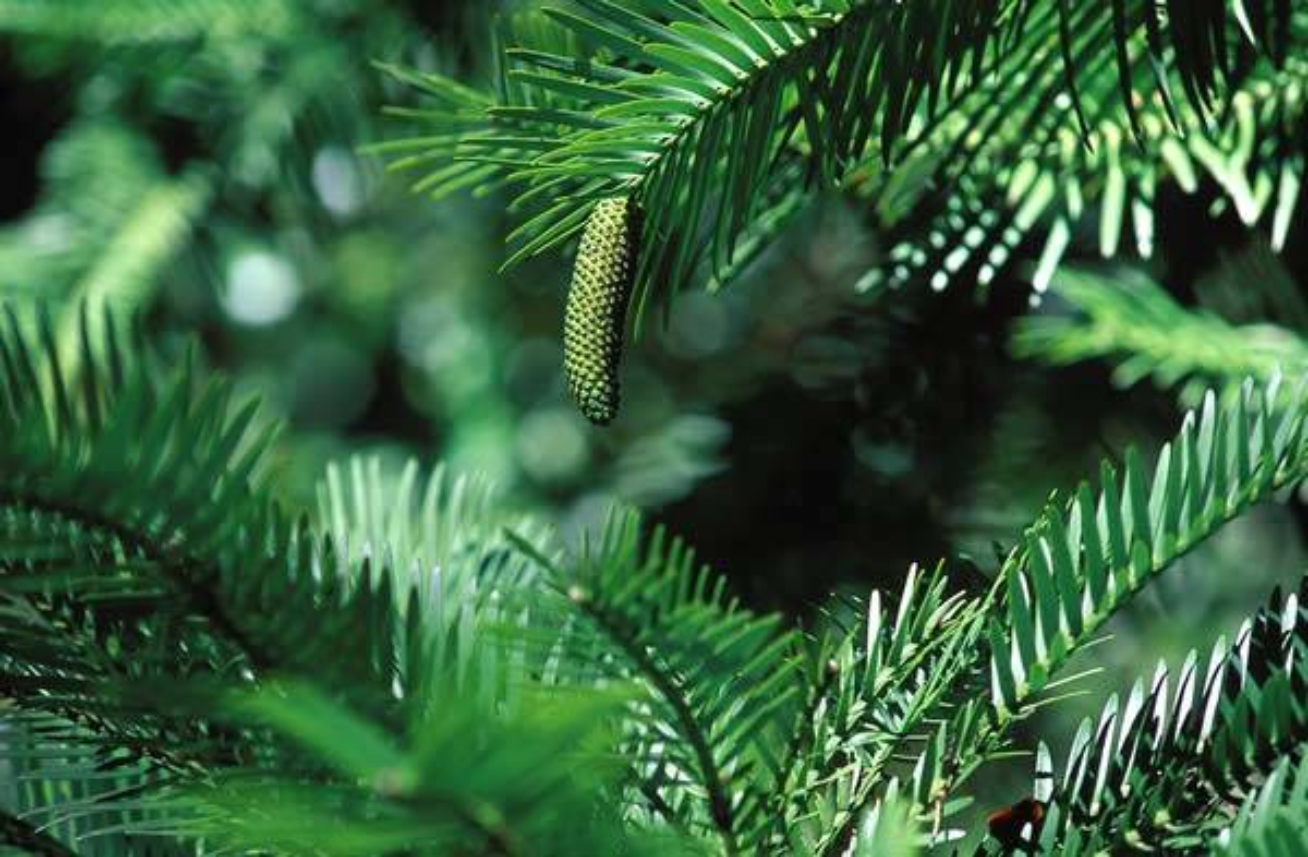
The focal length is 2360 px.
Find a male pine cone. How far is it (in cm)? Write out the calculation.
Position in the image: (600, 306)
Endpoints: (587, 417), (615, 199)
Apparent span = √((615 - 587)² + (417 - 199)²) = 220 px
Physical span ≈ 7.3 cm
Distance = focal length · physical span / apparent span = 2360 · 7.3 / 220 = 78.3 cm
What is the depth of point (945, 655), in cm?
72.8
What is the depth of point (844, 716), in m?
0.722
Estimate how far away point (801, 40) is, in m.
0.768
